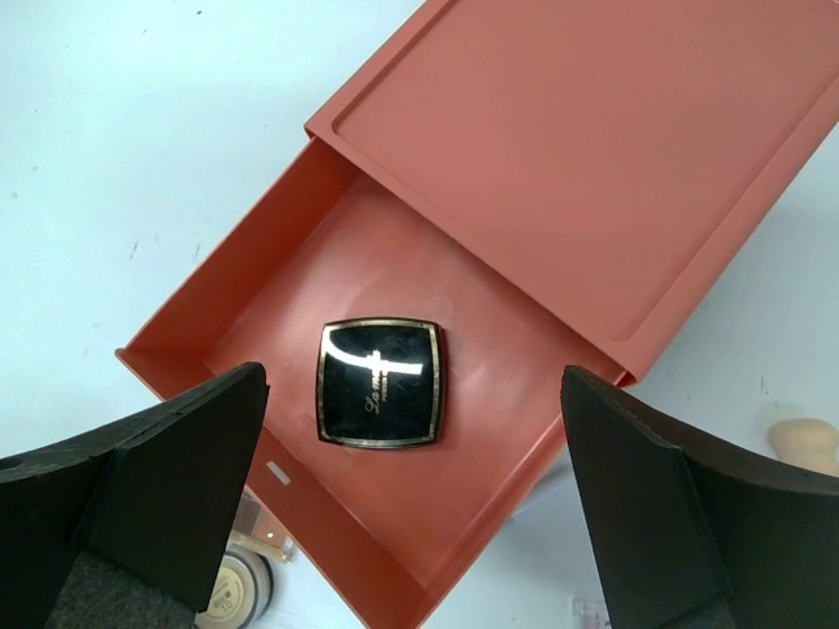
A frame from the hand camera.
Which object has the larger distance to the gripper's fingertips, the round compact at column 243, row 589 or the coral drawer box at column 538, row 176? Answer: the round compact
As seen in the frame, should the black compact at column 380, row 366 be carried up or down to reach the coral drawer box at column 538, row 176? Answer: up
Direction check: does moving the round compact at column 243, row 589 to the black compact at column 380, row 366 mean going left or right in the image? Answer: right
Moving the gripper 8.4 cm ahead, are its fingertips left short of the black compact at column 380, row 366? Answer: no
